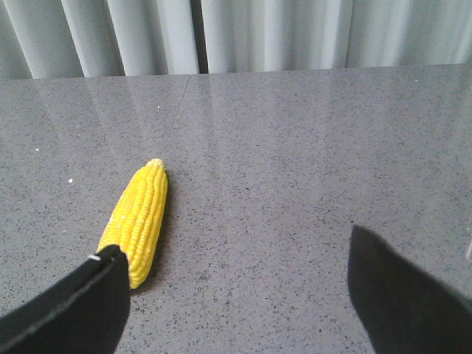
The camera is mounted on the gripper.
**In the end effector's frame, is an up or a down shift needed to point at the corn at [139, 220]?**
Down.

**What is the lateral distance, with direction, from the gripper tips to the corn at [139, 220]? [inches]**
Left by 3.7 in.

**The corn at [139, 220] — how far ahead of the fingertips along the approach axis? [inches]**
8.2 in.

